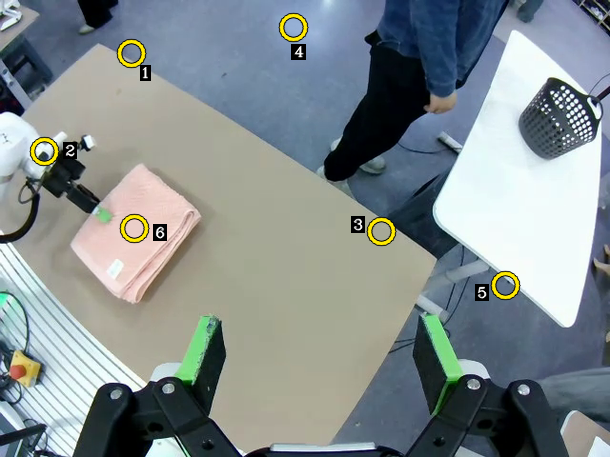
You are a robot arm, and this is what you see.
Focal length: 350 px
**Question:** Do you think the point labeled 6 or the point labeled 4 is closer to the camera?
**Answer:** The point labeled 6

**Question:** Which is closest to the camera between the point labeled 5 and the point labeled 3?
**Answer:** The point labeled 3

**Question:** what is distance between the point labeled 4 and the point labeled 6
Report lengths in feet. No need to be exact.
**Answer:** 7 ft

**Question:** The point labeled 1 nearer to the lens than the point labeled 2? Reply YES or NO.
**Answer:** NO

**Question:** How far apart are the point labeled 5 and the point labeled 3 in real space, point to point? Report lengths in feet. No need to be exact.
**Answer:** 5 ft

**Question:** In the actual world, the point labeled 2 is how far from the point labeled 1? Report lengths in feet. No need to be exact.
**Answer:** 6 ft

